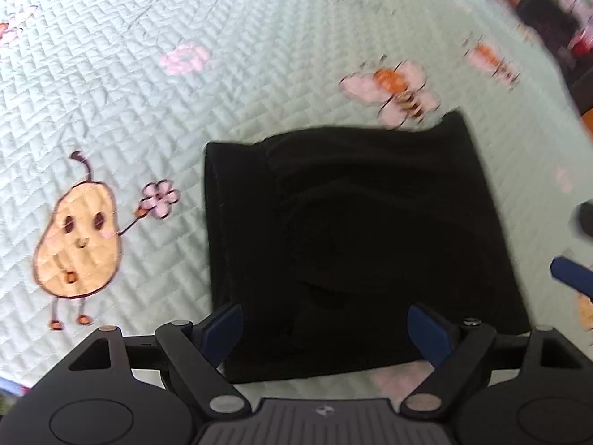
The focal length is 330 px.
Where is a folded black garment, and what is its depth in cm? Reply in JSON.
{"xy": [356, 245], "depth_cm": 22.0}
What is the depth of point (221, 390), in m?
0.064
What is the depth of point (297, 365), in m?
0.201
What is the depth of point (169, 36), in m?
0.295
